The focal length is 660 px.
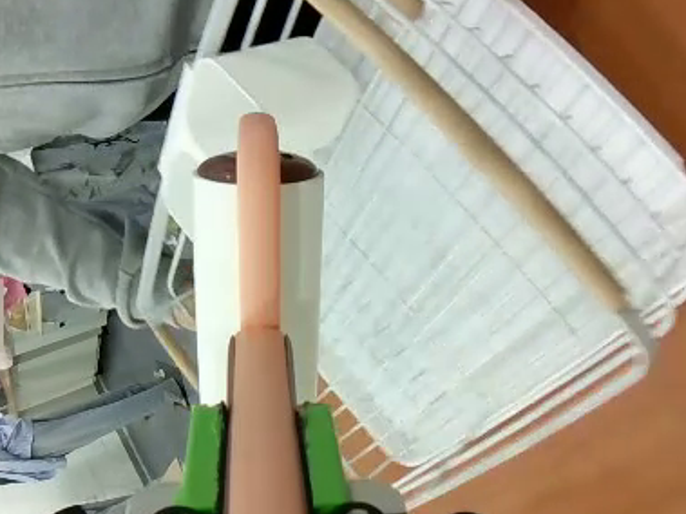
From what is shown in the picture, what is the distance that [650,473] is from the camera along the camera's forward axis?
0.453 metres

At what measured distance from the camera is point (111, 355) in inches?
184.33

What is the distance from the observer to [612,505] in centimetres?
49.1

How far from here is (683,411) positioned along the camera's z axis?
0.417 metres

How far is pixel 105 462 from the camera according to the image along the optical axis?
15.120ft

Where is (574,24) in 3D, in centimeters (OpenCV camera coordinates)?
(15.8, -15.6, 40.7)

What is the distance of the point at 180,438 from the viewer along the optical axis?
12.890 feet

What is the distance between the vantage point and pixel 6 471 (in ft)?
10.383

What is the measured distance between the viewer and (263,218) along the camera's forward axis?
0.564 ft

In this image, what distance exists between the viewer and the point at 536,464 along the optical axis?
21.93 inches
